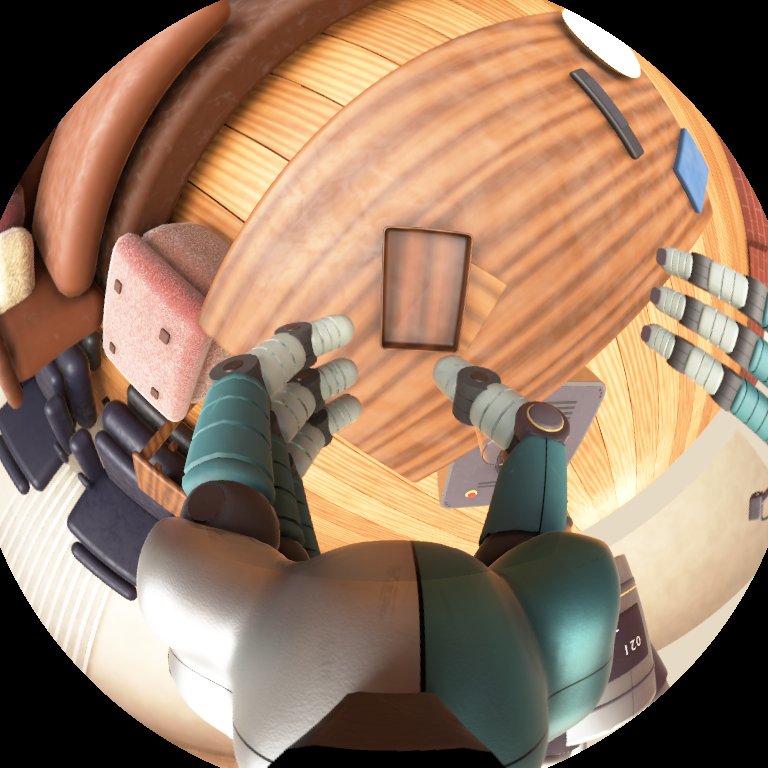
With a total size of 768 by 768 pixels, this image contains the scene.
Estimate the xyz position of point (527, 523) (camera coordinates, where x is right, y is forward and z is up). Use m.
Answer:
(0.052, 0.071, -0.051)

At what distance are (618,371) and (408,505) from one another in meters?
1.414

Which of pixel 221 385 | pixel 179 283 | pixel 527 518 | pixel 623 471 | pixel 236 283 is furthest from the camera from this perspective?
pixel 623 471

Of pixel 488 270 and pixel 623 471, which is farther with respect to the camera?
pixel 623 471

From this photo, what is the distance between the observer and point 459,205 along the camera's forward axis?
28.0cm

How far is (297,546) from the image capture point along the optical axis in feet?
0.259

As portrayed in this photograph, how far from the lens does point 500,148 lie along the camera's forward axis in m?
0.220

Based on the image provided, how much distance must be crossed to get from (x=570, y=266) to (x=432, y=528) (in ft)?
5.949

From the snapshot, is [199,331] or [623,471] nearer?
[199,331]

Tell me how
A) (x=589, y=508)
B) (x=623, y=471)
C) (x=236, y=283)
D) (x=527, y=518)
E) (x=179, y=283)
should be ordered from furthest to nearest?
(x=589, y=508) > (x=623, y=471) > (x=179, y=283) > (x=236, y=283) > (x=527, y=518)

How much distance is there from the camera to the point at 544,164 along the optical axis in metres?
0.220

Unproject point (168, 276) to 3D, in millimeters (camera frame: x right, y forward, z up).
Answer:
(-508, 399, 253)

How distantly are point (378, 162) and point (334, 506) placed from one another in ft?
5.547

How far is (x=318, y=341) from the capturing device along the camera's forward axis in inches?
6.27

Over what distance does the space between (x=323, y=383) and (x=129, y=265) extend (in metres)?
0.678

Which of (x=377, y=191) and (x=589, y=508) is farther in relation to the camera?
(x=589, y=508)

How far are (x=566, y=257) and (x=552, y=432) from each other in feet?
1.192

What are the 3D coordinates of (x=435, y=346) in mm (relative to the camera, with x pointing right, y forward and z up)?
(81, 386, 59)

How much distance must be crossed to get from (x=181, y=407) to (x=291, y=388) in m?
0.712

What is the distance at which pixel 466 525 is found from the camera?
1589 millimetres

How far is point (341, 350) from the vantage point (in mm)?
414

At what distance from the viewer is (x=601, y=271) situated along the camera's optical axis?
0.969 feet

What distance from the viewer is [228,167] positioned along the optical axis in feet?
1.709
